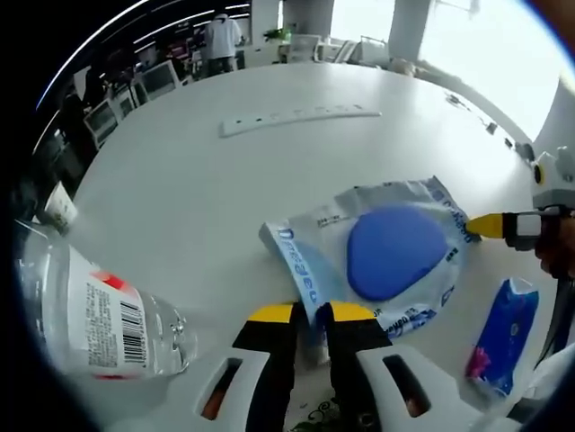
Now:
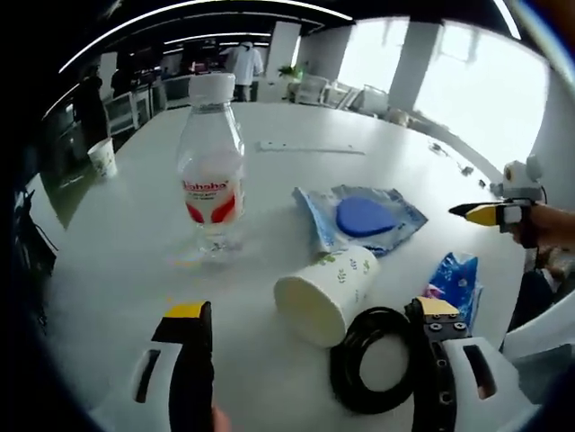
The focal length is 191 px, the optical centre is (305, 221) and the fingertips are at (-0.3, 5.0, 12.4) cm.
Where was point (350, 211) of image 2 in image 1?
[371, 242]
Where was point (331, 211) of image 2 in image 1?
[337, 252]
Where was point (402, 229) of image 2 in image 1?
[454, 260]
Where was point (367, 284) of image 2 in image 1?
out of view
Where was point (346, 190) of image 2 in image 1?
[363, 195]
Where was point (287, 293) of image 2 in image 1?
out of view
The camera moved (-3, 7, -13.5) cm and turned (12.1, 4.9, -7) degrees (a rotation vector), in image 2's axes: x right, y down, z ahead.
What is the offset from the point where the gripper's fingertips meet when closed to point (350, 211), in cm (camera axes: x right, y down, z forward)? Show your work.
In image 1: (371, 242)
Lens distortion: small
With the camera's turn undone = (371, 242) rotated by (-12.1, -4.9, 7) degrees = (350, 291)
Disparity in y = 291 − 211 = 80 px
Pixels from centre = 291 − 221 = 70 px
Depth = (focal length × move down − pixels from centre × move ahead) / disparity = (191 × 7 − 70 × (-13.5)) / 80 = (1337 − (-945)) / 80 = 2282 / 80 = 28.5 cm
Right of the camera ≈ 6.8 cm
Down from the camera ≈ -1.7 cm
From the fingertips = (right, down, depth) − fingertips = (6.8, -1.7, 28.5) − (-0.3, 5.0, 12.4) = (7.1, -6.7, 16.1) cm
Between the fingers? no
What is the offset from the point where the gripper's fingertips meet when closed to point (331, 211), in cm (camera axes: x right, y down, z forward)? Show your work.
In image 1: (337, 252)
Lens distortion: small
With the camera's turn undone = (337, 252) rotated by (-12.1, -4.9, 7) degrees = (315, 298)
Disparity in y = 298 − 211 = 87 px
Pixels from centre = 298 − 221 = 77 px
Depth = (focal length × move down − pixels from centre × move ahead) / disparity = (191 × 7 − 77 × (-13.5)) / 87 = (1337 − (-1039.5)) / 87 = 2376.5 / 87 = 27.3 cm
Right of the camera = (x − centre x) × depth / focal length = (331 − 305) × 27.3 / 191 = 3.7 cm
Down from the camera = (y − centre y) × depth / focal length = (211 − 221) × 27.3 / 191 = -1.4 cm
From the fingertips = (right, down, depth) − fingertips = (3.7, -1.4, 27.3) − (-0.3, 5.0, 12.4) = (4.0, -6.4, 14.9) cm
Between the fingers? no
